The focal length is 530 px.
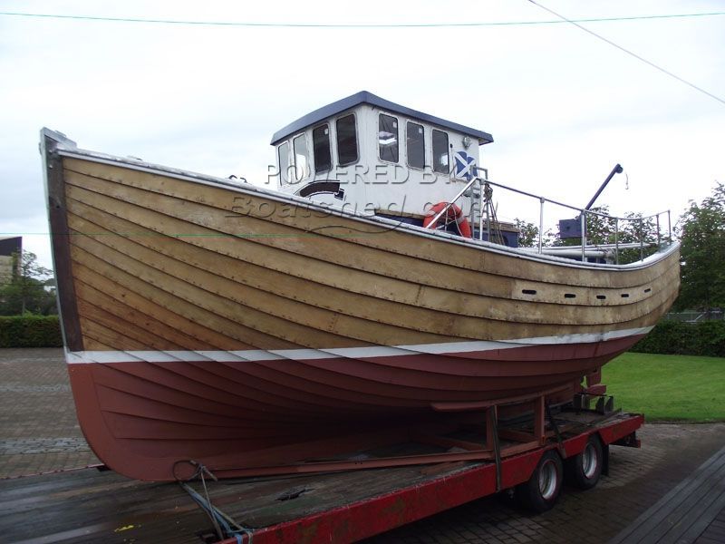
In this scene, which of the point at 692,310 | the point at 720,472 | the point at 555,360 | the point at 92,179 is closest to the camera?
the point at 92,179

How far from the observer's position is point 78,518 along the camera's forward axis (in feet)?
12.3

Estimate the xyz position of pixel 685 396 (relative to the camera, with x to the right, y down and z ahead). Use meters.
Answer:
(6.79, 2.62, 11.11)

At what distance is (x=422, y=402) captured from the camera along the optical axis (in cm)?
449

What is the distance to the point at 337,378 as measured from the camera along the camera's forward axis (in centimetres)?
399

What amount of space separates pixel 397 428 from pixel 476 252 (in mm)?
2148

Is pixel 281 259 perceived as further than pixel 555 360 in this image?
No

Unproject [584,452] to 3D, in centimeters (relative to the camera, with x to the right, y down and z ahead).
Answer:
(247, 201, 588)

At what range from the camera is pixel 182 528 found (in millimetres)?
3502

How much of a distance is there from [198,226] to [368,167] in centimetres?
219

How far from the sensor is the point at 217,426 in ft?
13.6

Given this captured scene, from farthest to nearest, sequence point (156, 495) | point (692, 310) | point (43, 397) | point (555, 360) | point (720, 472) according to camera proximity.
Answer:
point (692, 310) > point (43, 397) > point (720, 472) > point (555, 360) > point (156, 495)

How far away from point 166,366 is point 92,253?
923 millimetres

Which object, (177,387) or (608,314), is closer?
(177,387)

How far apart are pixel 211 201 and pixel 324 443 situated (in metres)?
2.49

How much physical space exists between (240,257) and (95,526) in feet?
6.78

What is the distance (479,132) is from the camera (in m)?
6.38

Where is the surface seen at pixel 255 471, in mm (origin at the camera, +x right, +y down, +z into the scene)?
(-894, 1656, 4398)

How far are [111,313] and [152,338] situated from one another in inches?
12.9

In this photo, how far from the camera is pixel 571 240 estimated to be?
22875mm

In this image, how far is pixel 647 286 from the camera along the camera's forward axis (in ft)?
21.5

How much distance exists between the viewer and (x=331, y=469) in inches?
178

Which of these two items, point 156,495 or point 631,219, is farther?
point 631,219
